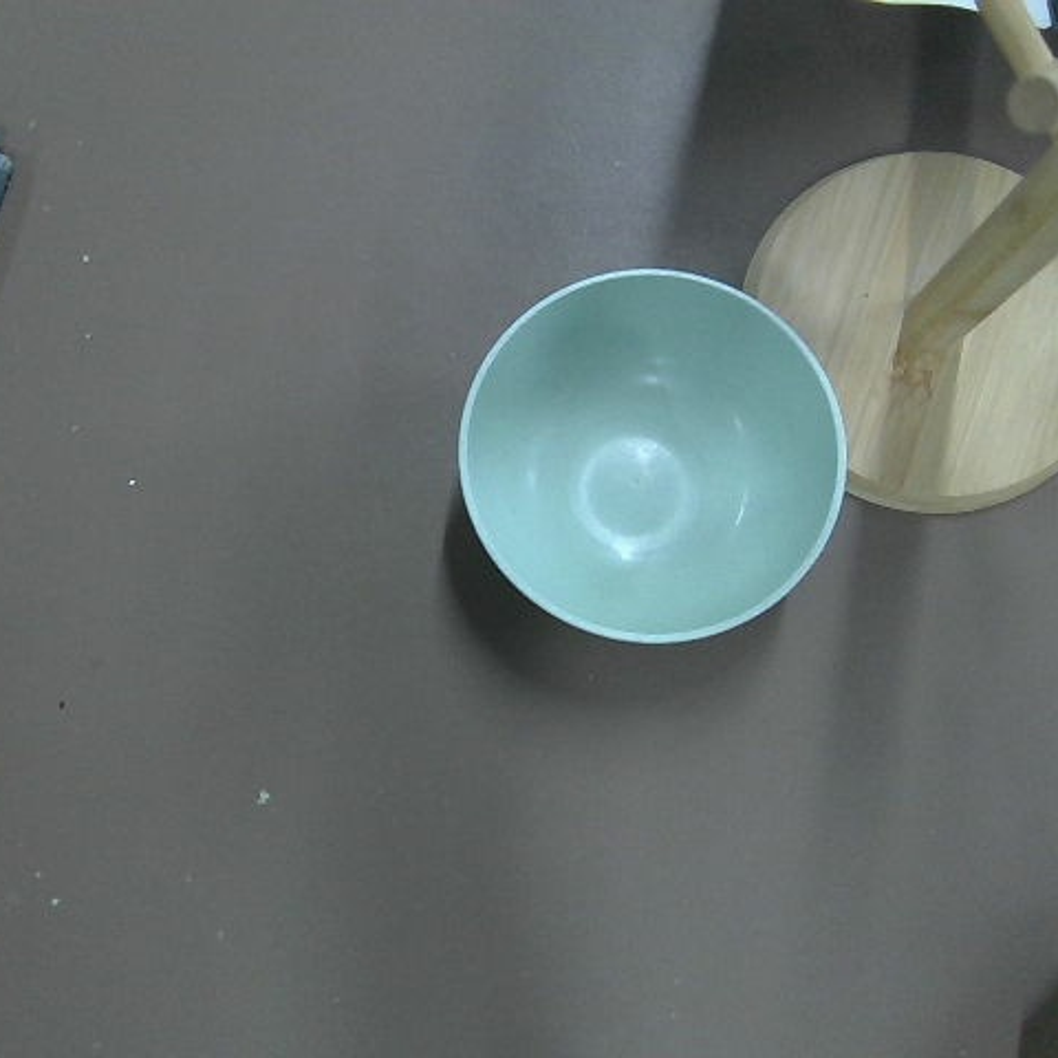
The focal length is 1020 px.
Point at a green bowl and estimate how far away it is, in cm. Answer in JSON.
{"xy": [653, 435], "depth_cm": 40.6}
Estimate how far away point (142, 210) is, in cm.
44.3
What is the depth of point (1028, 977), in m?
0.37
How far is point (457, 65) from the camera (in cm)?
45.0
